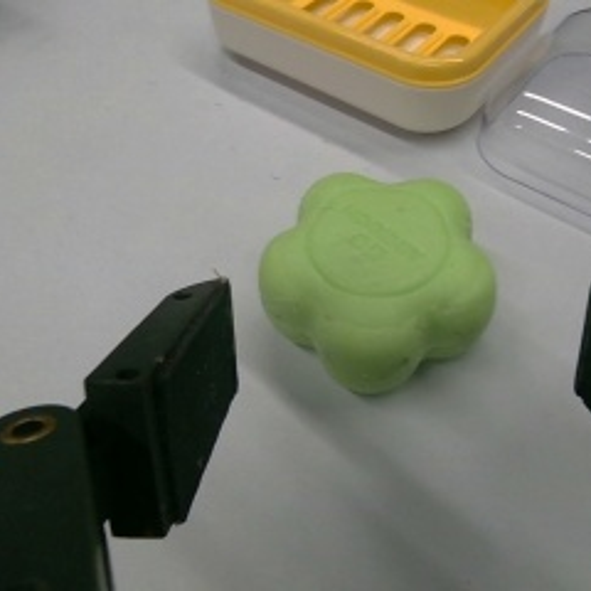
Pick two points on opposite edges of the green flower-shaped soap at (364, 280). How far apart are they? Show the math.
Actual span ≈ 5.9 cm
Edges: (279, 326), (468, 225)
Apparent span = √((468 - 279)² + (326 - 225)²) = 214 px
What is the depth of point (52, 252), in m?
0.19
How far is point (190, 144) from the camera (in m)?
0.22
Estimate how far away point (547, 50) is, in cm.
24.6
